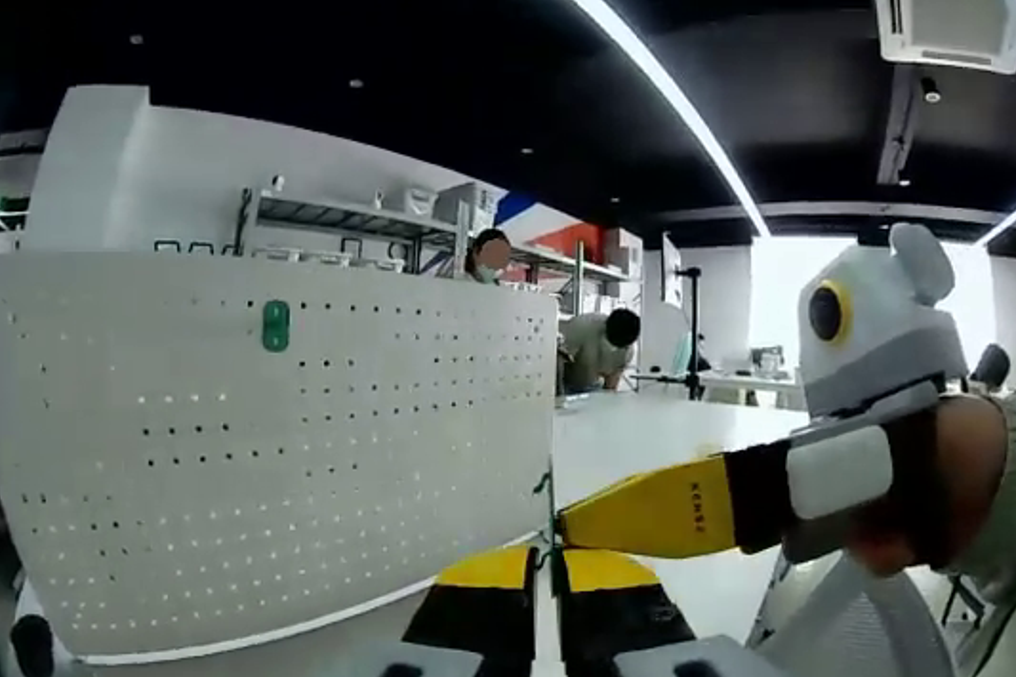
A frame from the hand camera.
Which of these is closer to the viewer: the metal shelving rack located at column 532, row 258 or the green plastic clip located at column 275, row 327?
green plastic clip
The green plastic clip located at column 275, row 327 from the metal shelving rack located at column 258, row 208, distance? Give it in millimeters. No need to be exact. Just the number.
2324
